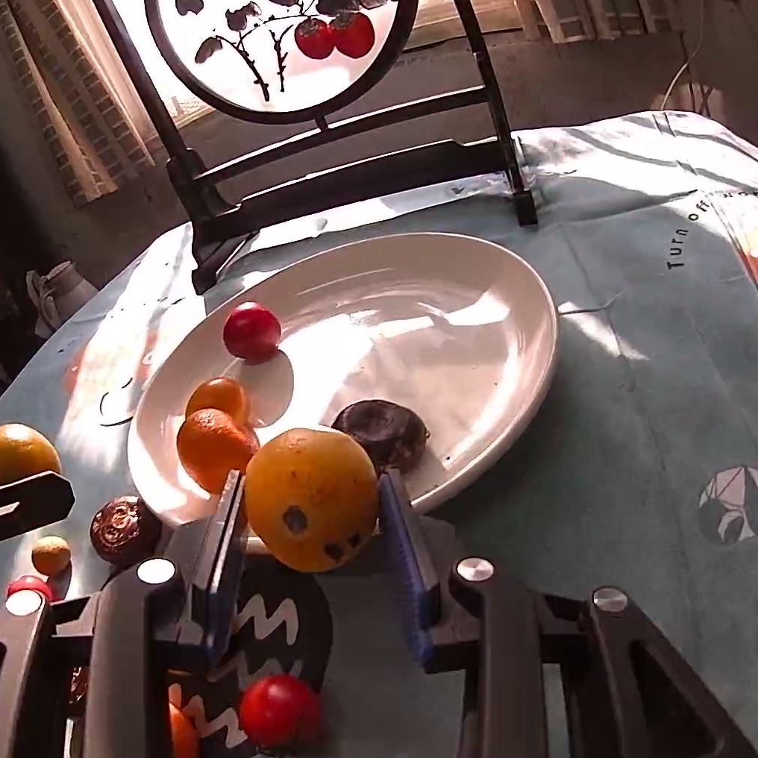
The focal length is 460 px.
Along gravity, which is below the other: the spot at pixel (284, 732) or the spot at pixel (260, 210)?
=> It's the spot at pixel (284, 732).
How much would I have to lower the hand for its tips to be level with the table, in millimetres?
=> The drop is 70 mm.
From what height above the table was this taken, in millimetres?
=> The camera is at 170 mm.
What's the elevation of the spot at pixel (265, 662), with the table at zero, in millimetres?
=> It's 0 mm up.
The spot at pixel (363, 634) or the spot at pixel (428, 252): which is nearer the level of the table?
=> The spot at pixel (363, 634) is lower.
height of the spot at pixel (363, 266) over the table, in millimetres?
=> Its height is 19 mm.
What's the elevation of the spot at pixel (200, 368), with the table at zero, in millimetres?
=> Its height is 19 mm.
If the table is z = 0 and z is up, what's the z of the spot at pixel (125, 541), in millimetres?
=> It's 21 mm up.
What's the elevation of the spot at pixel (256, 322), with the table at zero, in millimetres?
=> Its height is 35 mm.
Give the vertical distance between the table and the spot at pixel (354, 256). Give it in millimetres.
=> Its height is 25 mm.
